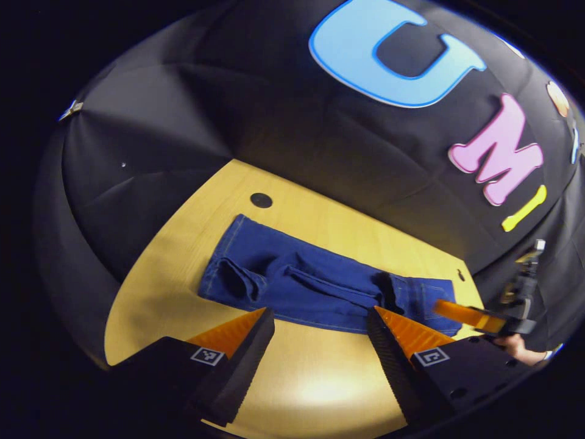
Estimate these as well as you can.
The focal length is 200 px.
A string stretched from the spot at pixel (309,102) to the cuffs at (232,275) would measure thirty-seven centimetres.
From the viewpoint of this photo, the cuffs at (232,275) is twenty-seven centimetres away.
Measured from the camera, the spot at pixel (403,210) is fifty centimetres away.
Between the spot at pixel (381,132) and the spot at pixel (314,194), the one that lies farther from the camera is the spot at pixel (314,194).
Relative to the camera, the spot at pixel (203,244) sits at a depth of thirty-one centimetres.
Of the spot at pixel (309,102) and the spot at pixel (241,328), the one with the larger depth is the spot at pixel (309,102).
